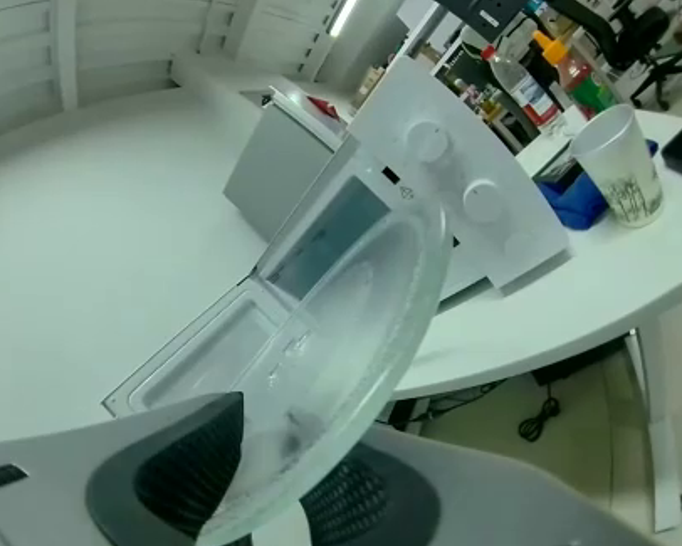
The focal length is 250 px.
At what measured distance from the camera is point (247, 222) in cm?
123.4

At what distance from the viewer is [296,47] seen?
2.392m

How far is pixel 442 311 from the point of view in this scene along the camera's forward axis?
0.385 metres

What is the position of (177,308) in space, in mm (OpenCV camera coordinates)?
(-627, 139, 843)

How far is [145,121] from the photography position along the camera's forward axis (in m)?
1.184

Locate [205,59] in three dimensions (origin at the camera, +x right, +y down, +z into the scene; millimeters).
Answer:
(-1020, -1833, 1569)

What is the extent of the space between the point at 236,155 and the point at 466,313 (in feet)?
5.250

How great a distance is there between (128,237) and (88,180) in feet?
1.448

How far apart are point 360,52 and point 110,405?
3.813 m

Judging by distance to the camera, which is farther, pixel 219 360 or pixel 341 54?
pixel 341 54

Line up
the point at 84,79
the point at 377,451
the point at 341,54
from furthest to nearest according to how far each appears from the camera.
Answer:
1. the point at 341,54
2. the point at 84,79
3. the point at 377,451

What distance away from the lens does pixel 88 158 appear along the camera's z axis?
0.855m

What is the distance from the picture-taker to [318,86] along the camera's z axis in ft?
9.516

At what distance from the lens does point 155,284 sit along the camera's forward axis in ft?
2.718

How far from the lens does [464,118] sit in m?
0.213

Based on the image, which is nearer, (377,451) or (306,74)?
(377,451)

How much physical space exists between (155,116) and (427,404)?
7.755 feet

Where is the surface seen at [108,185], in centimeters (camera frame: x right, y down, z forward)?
(-109.8, -44.8, 87.1)

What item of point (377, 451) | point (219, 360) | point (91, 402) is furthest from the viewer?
point (91, 402)

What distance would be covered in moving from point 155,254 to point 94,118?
1.175 m

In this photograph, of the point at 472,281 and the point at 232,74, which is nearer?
the point at 472,281

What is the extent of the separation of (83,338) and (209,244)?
2.174 ft

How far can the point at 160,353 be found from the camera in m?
0.327
